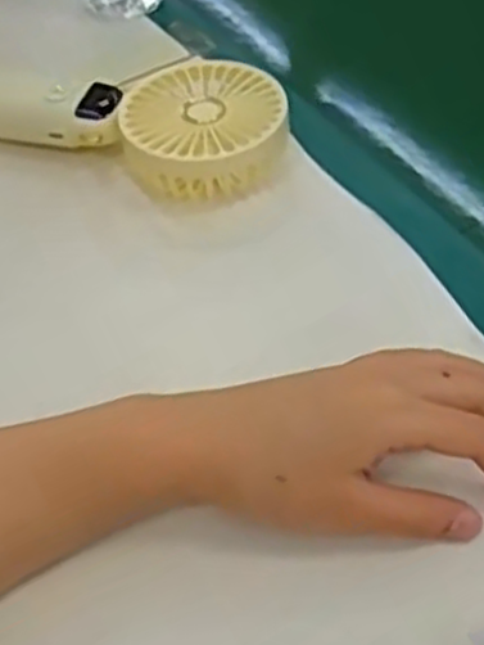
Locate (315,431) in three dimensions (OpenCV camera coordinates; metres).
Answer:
(0.028, 0.041, 0.360)

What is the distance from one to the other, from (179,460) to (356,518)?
70 millimetres

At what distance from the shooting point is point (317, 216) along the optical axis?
506 millimetres

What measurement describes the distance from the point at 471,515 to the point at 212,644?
4.38 inches

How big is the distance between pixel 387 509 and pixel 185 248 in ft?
0.662

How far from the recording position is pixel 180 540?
1.258 ft

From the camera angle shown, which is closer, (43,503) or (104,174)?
(43,503)

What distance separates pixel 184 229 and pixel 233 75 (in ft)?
0.312

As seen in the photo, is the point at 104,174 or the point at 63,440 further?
the point at 104,174

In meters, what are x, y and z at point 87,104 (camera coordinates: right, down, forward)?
(-0.082, -0.118, 0.536)

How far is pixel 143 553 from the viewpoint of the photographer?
15.05 inches

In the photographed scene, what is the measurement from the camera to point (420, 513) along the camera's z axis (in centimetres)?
36.4

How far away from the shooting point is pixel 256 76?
52.9 cm

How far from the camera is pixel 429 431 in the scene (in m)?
0.357

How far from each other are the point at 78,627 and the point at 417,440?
14.6cm

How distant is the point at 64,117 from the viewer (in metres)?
0.528

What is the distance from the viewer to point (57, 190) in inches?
20.81

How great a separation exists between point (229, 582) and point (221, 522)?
0.024m

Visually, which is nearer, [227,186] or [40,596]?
[40,596]

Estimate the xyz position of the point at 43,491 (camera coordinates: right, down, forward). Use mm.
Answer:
(-72, 62, 362)

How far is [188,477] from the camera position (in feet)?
1.180
